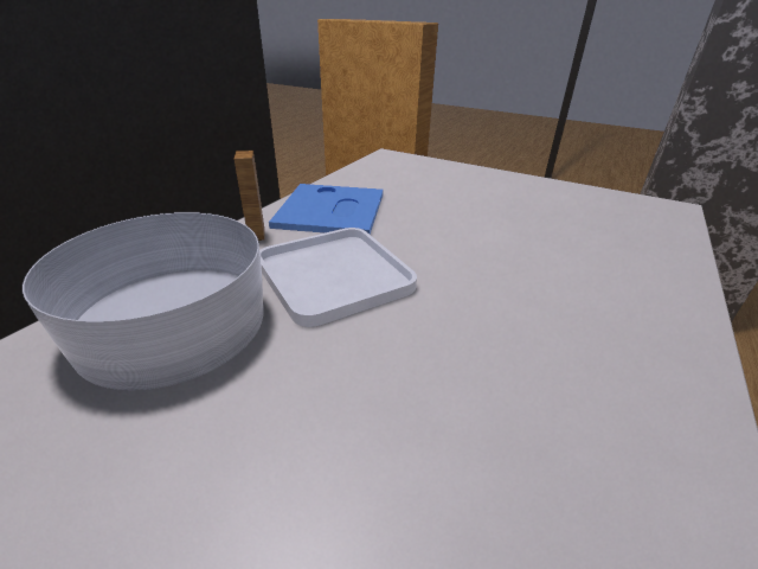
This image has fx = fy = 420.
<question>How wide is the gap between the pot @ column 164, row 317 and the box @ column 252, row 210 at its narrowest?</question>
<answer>7.9cm.</answer>
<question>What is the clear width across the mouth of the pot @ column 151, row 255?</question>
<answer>17.7cm.</answer>
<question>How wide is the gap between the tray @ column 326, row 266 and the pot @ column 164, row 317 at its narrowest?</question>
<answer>1.5cm.</answer>
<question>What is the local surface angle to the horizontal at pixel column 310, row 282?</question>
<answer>0°.</answer>
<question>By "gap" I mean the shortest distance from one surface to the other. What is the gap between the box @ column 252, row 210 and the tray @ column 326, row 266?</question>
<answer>4.3cm.</answer>
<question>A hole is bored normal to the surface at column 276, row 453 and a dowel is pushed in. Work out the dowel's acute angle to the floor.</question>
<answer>90°.</answer>
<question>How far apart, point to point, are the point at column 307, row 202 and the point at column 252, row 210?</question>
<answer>12.1cm.</answer>
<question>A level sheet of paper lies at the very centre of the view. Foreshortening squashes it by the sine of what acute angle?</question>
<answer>34°.</answer>
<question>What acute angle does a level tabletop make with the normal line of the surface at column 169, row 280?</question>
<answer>90°.</answer>
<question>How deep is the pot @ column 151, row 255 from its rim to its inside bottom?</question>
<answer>6.6cm.</answer>
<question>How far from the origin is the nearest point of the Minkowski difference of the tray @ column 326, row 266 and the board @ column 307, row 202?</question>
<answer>0.6cm.</answer>
